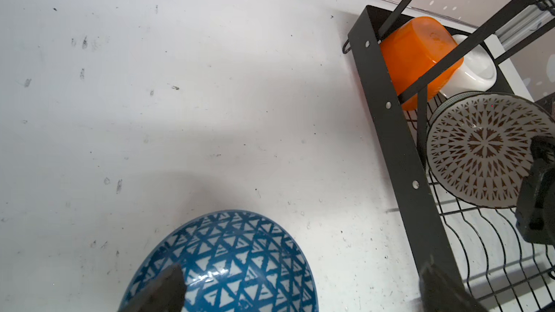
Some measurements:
Operator: Question for the scene: gripper goes 10 centimetres ahead in its facing direction — is the dish rack seen at (398, 132) still beyond it? Reply YES or NO.
Robot: YES
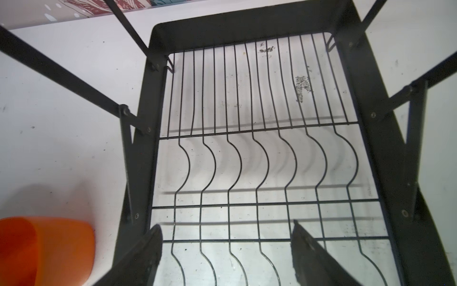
Operator: Question for the scene: gripper goes 16 centimetres ahead in its facing direction — is the black rack seen at (247, 29) still beyond it? Reply YES or NO.
Robot: YES
